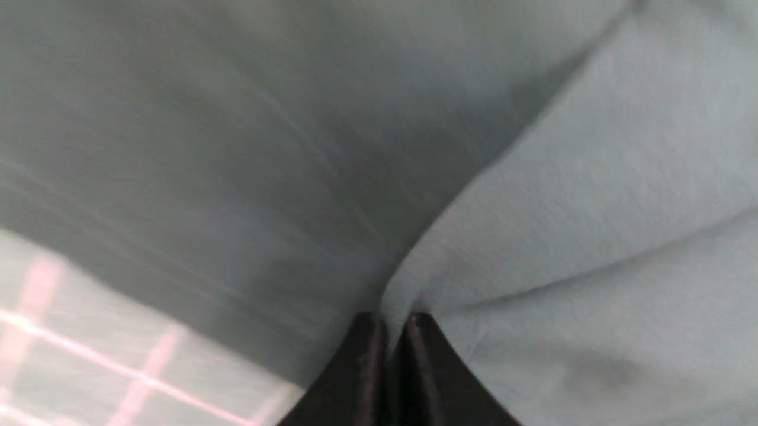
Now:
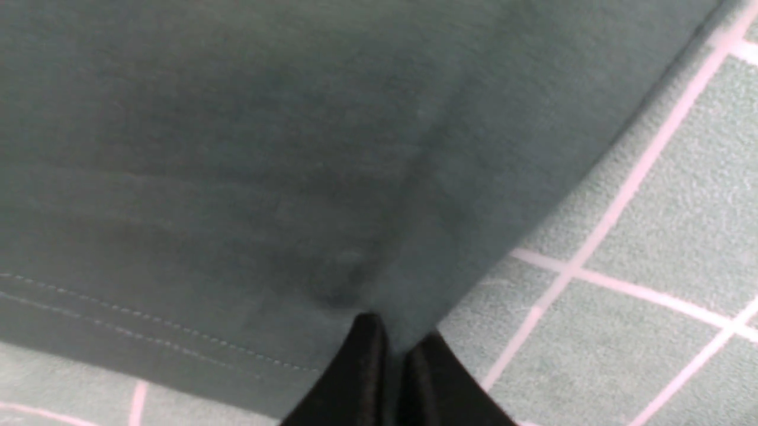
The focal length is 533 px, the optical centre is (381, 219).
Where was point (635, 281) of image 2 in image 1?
out of view
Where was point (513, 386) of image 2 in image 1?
out of view
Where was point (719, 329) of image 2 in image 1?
out of view
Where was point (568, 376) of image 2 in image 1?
out of view
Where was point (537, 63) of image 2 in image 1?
out of view
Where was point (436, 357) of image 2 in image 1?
on the gripper
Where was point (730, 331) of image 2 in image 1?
out of view
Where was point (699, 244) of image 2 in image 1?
out of view
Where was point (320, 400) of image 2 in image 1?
on the gripper
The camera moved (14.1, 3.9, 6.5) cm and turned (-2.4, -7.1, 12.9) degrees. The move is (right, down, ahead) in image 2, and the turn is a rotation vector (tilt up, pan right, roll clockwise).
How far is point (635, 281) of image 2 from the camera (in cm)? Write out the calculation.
Same point in image 1: out of view, so can't triangulate
Estimated depth ≈ 11.3 cm
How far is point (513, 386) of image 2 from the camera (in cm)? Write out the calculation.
Same point in image 1: out of view, so can't triangulate
Estimated depth ≈ 13.1 cm
